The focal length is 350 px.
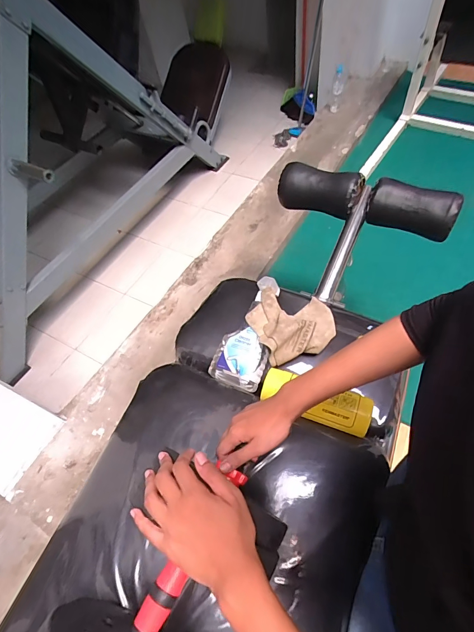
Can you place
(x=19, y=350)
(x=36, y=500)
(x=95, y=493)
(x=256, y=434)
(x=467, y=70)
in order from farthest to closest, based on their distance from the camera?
(x=467, y=70) → (x=19, y=350) → (x=36, y=500) → (x=95, y=493) → (x=256, y=434)

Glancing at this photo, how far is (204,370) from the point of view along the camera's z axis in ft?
2.328

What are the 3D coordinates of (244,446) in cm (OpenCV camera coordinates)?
(1.0, 16.8, 44.0)

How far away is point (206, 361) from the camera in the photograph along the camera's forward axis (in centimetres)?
70.7

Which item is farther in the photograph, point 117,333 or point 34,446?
point 117,333

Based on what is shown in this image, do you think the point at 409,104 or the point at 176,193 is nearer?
the point at 409,104

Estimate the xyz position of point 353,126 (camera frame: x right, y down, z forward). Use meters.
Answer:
(0.684, -1.109, 2.092)

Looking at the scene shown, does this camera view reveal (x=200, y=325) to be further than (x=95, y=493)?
Yes

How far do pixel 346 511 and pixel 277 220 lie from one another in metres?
1.375

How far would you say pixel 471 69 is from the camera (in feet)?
6.462

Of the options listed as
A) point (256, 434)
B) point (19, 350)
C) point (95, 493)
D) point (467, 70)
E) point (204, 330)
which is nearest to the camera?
point (256, 434)

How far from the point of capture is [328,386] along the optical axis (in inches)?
16.40

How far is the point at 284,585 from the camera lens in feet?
1.483

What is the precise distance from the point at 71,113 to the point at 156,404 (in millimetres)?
1755

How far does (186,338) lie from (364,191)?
635 mm

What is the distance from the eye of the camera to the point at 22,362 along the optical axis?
1662 mm

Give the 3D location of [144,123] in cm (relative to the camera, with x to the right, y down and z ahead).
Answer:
(-53.5, -110.8, 211.2)

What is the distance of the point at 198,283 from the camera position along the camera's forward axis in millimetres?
1578

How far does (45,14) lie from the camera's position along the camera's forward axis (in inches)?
50.93

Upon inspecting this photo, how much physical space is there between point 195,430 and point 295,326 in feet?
0.817

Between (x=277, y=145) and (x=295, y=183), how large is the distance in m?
1.722

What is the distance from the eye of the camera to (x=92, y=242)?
206.0 cm

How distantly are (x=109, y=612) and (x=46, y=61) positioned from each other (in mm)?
1964
